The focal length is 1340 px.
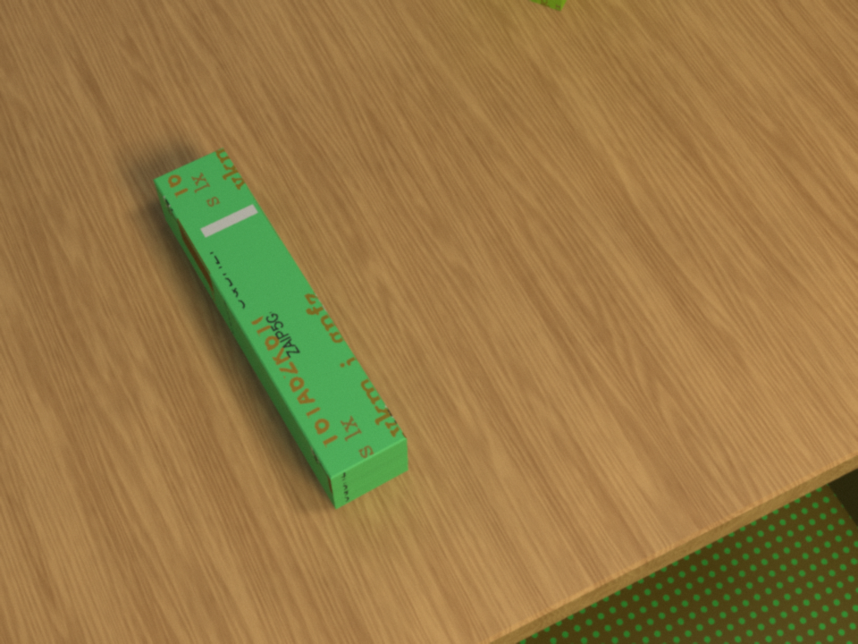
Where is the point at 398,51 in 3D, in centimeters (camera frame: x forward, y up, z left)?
(79.5, 16.1, 1.8)

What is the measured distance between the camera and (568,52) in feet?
2.606

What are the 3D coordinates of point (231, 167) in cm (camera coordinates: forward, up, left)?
(70.6, 8.1, 10.4)

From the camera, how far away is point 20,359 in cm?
69.5

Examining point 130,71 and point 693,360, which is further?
point 130,71

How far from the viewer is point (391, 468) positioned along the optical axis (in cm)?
64.9

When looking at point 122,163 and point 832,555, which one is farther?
point 832,555

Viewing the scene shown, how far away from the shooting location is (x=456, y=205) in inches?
29.19

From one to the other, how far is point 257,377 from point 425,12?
0.262 m

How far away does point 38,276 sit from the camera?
2.361 feet

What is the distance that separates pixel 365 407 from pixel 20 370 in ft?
0.625

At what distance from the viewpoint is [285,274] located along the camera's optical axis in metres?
0.673

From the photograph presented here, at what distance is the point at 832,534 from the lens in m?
1.286

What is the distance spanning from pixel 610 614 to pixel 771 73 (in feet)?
2.050

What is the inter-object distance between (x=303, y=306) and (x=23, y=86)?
0.248 meters

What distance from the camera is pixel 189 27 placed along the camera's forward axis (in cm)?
80.5

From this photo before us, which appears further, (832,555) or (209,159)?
(832,555)
